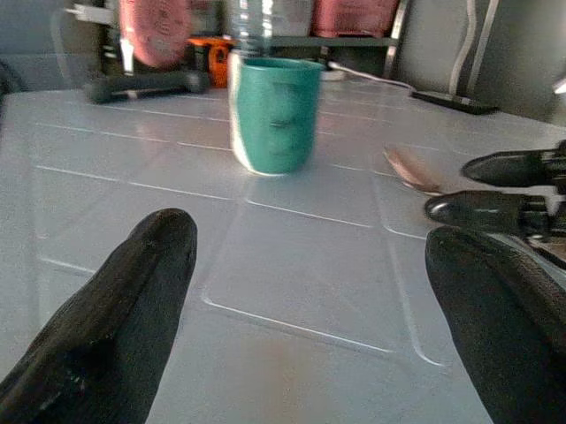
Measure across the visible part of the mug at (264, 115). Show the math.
Actual size ~ 7.3 cm
Endpoints: (230, 112), (315, 120)
Size in the image = sqrt((315 - 230)**2 + (120 - 112)**2) = 85 px
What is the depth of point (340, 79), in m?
0.79
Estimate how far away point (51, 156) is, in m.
0.35
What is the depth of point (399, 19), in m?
0.94
